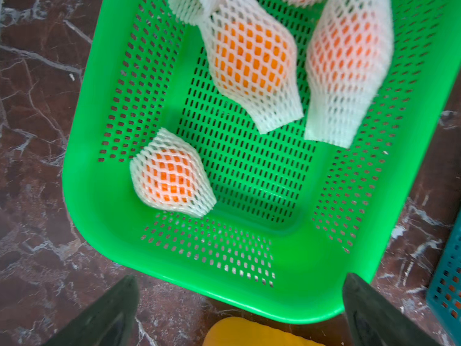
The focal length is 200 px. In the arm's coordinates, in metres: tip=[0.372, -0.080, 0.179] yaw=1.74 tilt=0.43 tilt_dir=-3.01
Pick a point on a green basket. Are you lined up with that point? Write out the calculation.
Green basket: pixel (99, 227)
Spot straight below the gripper: (236, 206)
Error right in the image ≈ -0.113 m
Error up in the image ≈ 0.003 m
Image right, in the arm's axes = (cos(yaw), sin(yaw)) = (cos(1.74), sin(1.74)) = (-0.168, 0.986)
Image up, in the arm's axes = (-sin(yaw), cos(yaw)) = (-0.986, -0.168)
Move = error right × image right + error up × image up = -0.113 × (-0.168, 0.986) + 0.003 × (-0.986, -0.168) = (0.016, -0.112) m
New position = tip + move = (0.372, -0.080) + (0.016, -0.112) = (0.388, -0.192) m
Length of the move = √(0.016² + (-0.112)²) = 0.113 m
Lined up (within 0.02 m)? 0.113 ≥ 0.02, so no
